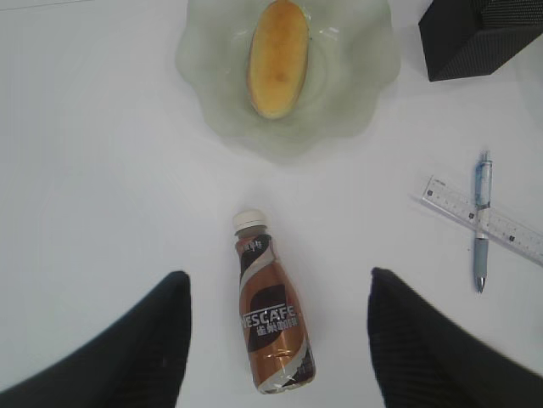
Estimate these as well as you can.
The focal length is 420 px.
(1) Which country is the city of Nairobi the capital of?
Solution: Nairobi is the capital of Kenya.
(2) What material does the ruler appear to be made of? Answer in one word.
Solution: Plastic
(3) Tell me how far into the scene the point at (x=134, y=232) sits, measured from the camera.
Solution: roughly 17.2in
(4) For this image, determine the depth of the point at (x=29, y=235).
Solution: roughly 17.1in
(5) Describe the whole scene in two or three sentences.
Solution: A brown Nescafe bottle with a white cap lies on a white surface, below a pale green, wavy-edged bowl holding a bread roll. To the right, a pen lies across a clear ruler, and a black object sits in the top right corner. Two dark, blurry gripper fingers reach in from the bottom edge.
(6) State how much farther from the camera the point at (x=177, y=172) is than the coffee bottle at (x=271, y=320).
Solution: roughly 3.0in
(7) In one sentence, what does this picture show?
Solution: It shows a white tabletop seen from a gripper's camera, with a bottled drink, a bread roll in a bowl, a pen, a ruler and a black object.
